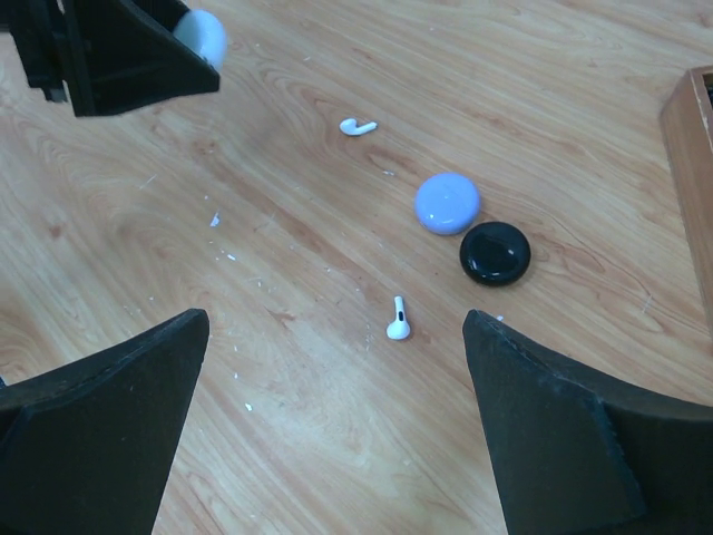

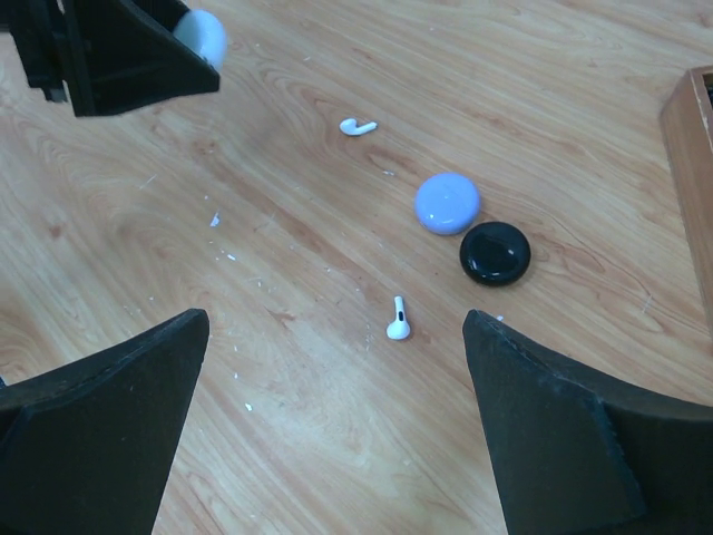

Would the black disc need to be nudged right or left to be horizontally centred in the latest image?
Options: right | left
left
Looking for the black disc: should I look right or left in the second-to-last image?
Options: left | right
right
